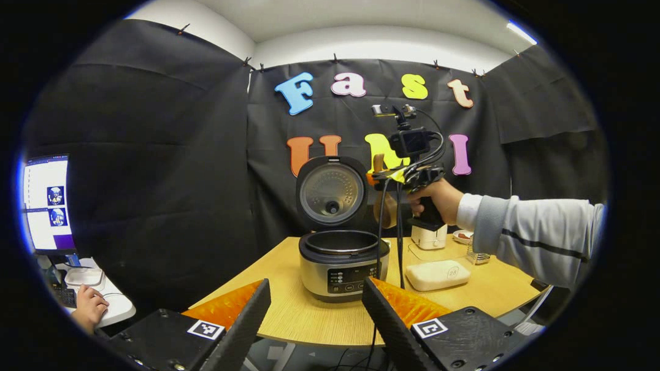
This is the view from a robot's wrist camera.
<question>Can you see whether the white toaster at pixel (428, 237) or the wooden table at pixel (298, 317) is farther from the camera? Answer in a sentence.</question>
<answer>For the white toaster at pixel (428, 237) versus the wooden table at pixel (298, 317), the deeper object is the white toaster.</answer>
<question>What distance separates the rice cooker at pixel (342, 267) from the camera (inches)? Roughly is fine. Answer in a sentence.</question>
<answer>The rice cooker at pixel (342, 267) lies at roughly 15 inches from the camera.</answer>
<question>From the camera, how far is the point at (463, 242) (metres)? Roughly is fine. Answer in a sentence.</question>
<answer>The camera sees the point at (463, 242) at a depth of 0.74 metres.</answer>
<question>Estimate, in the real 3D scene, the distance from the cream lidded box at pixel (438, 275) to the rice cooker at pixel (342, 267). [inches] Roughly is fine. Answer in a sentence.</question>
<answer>Measured in 3D, the distance from the cream lidded box at pixel (438, 275) to the rice cooker at pixel (342, 267) is 12 inches.</answer>
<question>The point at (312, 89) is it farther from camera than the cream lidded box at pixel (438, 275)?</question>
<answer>Yes.</answer>
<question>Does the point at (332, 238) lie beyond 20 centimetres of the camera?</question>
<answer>Yes.</answer>
